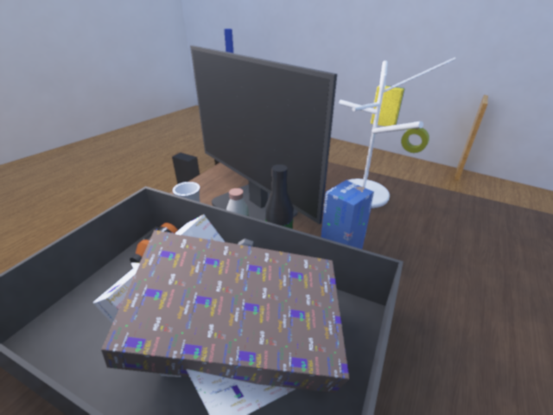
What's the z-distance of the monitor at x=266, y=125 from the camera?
That's 0.695 m.
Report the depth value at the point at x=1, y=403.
The depth is 0.458 m.
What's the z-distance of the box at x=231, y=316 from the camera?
Looks like 0.419 m.
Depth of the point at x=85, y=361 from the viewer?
About 0.508 m.
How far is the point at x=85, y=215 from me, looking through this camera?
About 2.375 m.
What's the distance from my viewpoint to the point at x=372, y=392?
Around 0.358 m.
